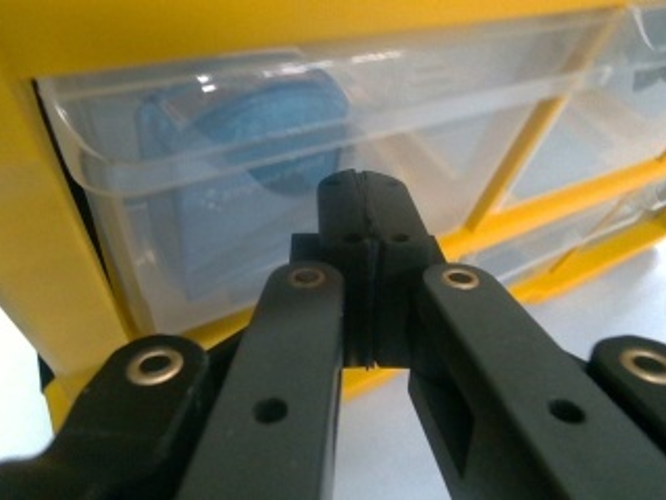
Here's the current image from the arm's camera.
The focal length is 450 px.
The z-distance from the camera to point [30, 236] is 6.4 centimeters.
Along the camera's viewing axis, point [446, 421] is 7.6 centimeters out.
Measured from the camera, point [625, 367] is 6.3 centimeters away.
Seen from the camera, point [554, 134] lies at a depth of 14.6 centimeters.
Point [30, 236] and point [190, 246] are 3.4 centimeters apart.
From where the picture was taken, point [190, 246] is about 9.5 centimeters away.
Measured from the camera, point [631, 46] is 11.6 centimeters away.
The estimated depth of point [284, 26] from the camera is 6.5 centimeters.
